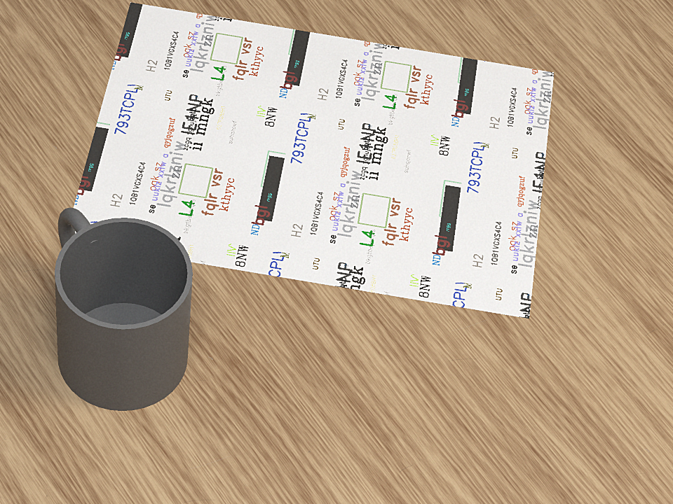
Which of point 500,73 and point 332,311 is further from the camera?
point 500,73

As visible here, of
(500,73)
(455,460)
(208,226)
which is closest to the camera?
(455,460)

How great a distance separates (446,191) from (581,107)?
124mm

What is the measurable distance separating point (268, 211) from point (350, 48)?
0.155 metres

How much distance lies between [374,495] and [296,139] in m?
0.271

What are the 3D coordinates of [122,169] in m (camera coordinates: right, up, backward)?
(-0.139, 0.054, -1.315)

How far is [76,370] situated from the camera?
1.188 meters

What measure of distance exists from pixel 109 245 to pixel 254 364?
11.7cm

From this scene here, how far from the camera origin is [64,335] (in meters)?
1.173

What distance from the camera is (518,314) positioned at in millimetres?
1275

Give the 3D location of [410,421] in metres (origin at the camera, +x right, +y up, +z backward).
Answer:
(0.045, -0.102, -1.221)

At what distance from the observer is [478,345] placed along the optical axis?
1.258 meters

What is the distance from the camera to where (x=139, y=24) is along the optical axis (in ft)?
4.561

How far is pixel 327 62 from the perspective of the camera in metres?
1.385

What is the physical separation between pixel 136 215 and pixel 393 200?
167mm

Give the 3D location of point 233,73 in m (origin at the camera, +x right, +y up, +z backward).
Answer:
(-0.070, 0.121, -1.372)

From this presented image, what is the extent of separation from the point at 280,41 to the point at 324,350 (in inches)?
10.02

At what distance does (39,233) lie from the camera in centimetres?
127.9

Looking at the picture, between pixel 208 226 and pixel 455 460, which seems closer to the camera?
pixel 455 460

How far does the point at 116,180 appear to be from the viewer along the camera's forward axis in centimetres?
130.9

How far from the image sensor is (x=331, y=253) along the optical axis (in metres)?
1.290

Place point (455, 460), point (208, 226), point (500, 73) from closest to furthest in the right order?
point (455, 460), point (208, 226), point (500, 73)
